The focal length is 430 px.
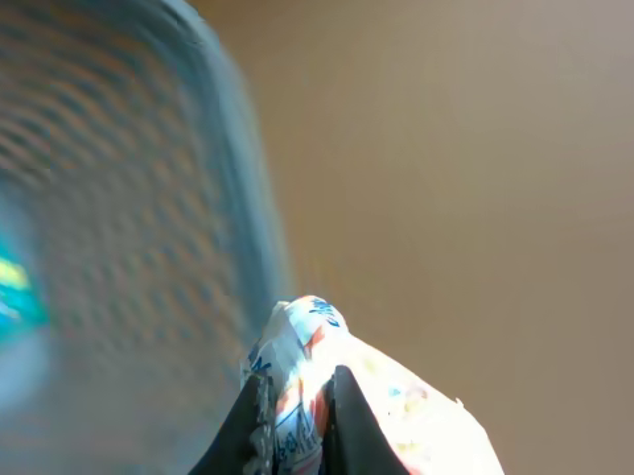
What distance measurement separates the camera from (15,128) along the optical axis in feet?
1.124

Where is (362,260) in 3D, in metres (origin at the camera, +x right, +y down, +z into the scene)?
(0.066, 0.034, 0.630)

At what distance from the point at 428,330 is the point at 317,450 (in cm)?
57.8

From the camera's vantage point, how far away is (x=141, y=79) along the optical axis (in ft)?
1.078

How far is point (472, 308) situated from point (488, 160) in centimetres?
19.6

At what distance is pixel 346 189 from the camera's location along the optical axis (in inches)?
24.40

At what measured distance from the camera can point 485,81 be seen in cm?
53.1

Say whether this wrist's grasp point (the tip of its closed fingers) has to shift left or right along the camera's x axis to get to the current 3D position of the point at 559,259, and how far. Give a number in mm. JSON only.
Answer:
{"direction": "right", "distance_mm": 302}

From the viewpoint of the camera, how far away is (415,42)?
1.812 feet

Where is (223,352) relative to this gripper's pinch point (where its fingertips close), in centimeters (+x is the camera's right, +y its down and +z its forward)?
(-6.9, 5.6, 23.5)

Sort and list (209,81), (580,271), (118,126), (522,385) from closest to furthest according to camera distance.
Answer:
(209,81) < (118,126) < (580,271) < (522,385)

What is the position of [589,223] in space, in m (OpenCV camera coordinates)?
(0.325, -0.016, 0.517)

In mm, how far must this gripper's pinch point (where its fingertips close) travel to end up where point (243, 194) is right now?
256

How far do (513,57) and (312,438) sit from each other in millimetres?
564

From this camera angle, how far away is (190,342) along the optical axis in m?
0.342

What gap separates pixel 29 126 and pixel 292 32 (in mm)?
390

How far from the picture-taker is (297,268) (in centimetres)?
67.2

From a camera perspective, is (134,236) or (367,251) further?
(367,251)

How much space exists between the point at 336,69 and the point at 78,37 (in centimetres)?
37.8

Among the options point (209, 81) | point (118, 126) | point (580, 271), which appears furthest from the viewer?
point (580, 271)

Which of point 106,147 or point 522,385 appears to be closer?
point 106,147

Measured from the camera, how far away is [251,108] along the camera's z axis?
65.4cm

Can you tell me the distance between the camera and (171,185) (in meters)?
0.347

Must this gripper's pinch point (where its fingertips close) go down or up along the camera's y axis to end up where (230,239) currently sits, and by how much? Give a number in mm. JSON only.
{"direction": "up", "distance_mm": 32}

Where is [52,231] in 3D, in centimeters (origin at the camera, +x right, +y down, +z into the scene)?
(-24.5, -0.5, 38.6)

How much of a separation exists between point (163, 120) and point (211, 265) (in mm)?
123
